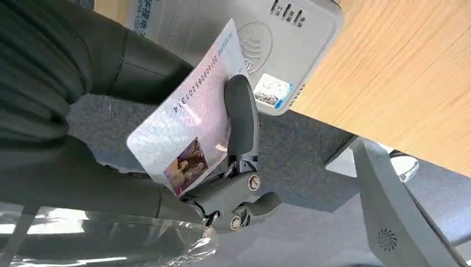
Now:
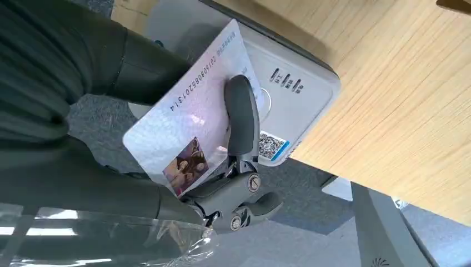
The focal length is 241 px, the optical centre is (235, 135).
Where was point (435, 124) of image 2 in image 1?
[442, 66]
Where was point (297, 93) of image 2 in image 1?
[299, 27]
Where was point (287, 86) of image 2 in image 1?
[288, 19]
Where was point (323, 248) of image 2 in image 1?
[329, 226]
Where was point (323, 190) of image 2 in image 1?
[327, 168]
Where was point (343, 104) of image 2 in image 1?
[346, 48]
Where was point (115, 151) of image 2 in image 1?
[117, 141]
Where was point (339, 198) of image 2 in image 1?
[343, 175]
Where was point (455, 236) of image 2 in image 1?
[458, 206]
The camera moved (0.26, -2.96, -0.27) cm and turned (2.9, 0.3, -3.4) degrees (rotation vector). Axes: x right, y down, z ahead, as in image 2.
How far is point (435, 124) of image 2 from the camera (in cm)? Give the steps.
Match in image 1: (442, 66)
Lens distortion: small
Corrected for the turn = (442, 66) rotated by (-2.9, -0.3, 3.4) degrees = (441, 91)
Disparity in y = 91 - 124 = -33 px
Pixels from centre = 91 - 135 = -44 px
Depth = (focal length × move down - pixels from centre × move ahead) / disparity = (241 × (-2.96) - (-44) × (-0.27)) / (-33) = (-713.36 - 11.88) / (-33) = -725.24 / (-33) = 22.0 cm
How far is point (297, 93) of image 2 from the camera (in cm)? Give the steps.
Match in image 1: (299, 27)
Lens distortion: small
Corrected for the turn = (299, 27) rotated by (-2.9, -0.3, 3.4) degrees = (302, 45)
Disparity in y = 45 - 93 = -48 px
Pixels from centre = 45 - 135 = -90 px
Depth = (focal length × move down - pixels from centre × move ahead) / disparity = (241 × (-2.96) - (-90) × (-0.27)) / (-48) = (-713.36 - 24.3) / (-48) = -737.66 / (-48) = 15.4 cm
